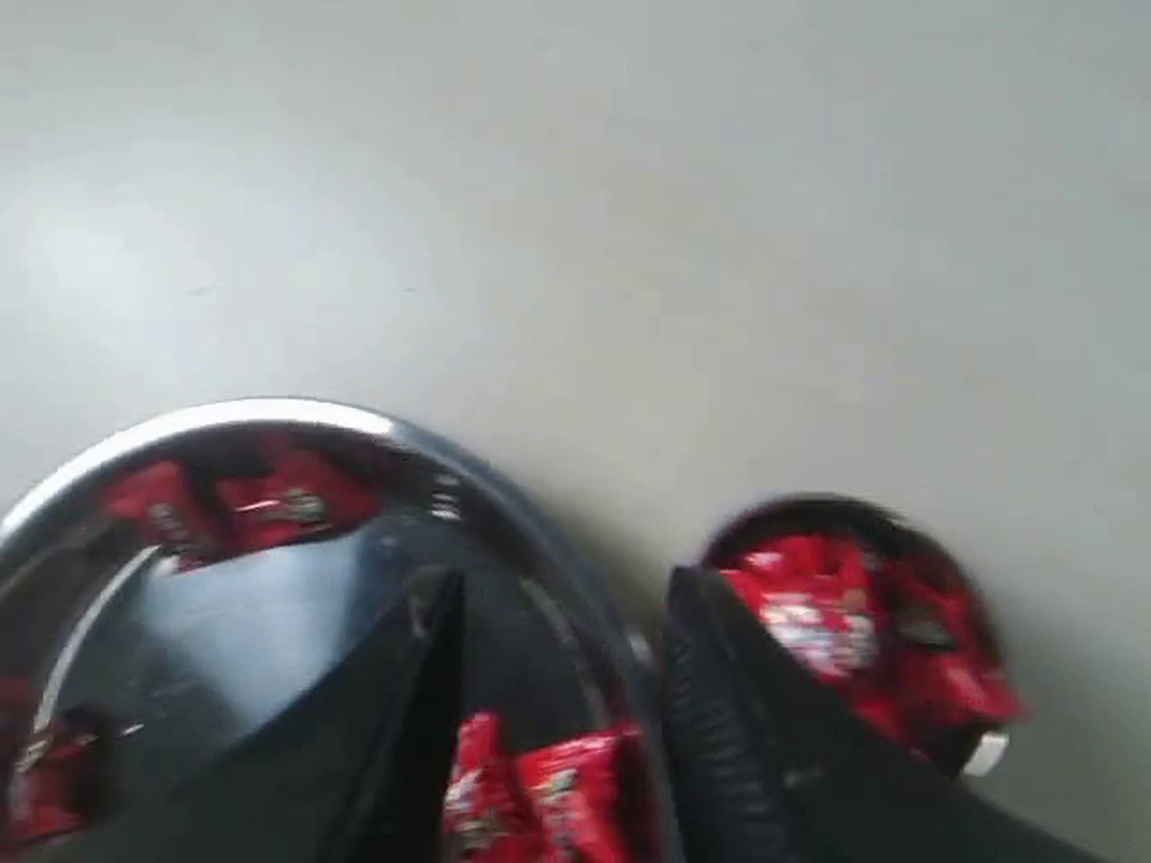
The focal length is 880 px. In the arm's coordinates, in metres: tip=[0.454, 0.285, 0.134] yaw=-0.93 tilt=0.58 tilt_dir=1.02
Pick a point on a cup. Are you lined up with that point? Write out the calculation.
Cup: at (846, 601)
Going straight down, the gripper lands at: (677, 589)
Offset right in the image ≈ 0.042 m
Offset up in the image ≈ 0.001 m
Image right, in the arm's axes = (cos(yaw), sin(yaw)) = (cos(-0.93), sin(-0.93)) = (0.598, -0.802)
Image up, in the arm's axes = (-sin(yaw), cos(yaw)) = (0.802, 0.598)
Move = offset right * image right + offset up * image up = 0.042 * (0.598, -0.802) + 0.001 * (0.802, 0.598) = (0.026, -0.033) m
New position = tip + move = (0.454, 0.285) + (0.026, -0.033) = (0.480, 0.252) m
Distance to move = sqrt(0.026^2 + (-0.033)^2) = 0.042 m
Lined up (within 0.02 m)? 0.042 >= 0.02, so no
